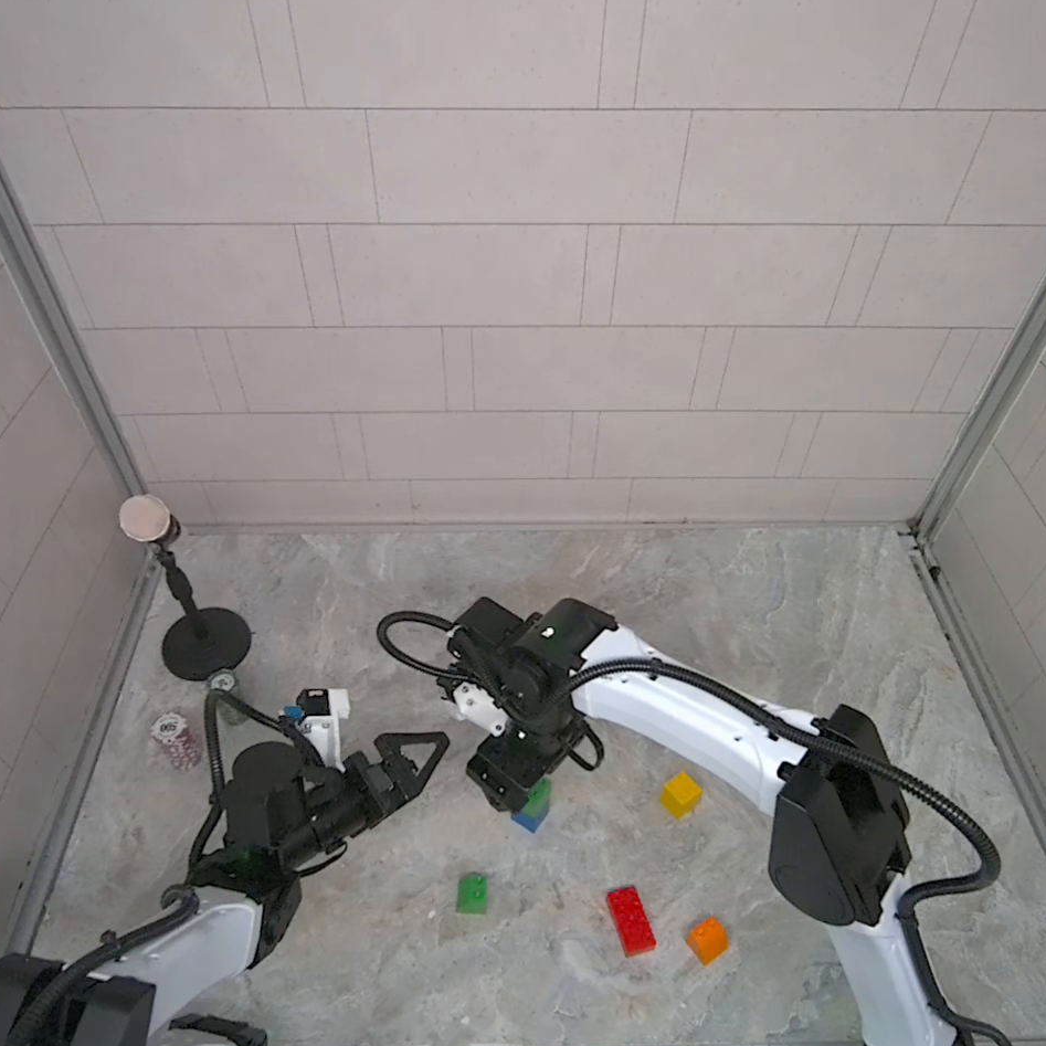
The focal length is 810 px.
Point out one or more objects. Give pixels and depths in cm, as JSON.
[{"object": "long red lego brick", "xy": [627, 908], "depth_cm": 84.2}, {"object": "black microphone stand", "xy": [211, 644], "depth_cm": 106.0}, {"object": "small green lego brick", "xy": [472, 895], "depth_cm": 84.6}, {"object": "orange square lego brick", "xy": [710, 940], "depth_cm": 82.2}, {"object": "pink white small cup", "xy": [185, 753], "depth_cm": 93.4}]
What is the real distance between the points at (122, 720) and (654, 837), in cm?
65.3
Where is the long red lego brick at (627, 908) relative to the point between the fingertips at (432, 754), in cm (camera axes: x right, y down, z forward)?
20.1, 16.1, 0.9
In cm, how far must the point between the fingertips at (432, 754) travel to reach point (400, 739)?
8.4
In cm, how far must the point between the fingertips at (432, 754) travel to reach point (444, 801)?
12.8
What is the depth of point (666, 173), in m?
0.87
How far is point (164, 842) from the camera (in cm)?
89.8
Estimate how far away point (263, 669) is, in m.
1.05
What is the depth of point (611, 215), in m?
0.91
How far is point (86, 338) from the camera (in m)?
1.00
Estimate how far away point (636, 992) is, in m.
0.81
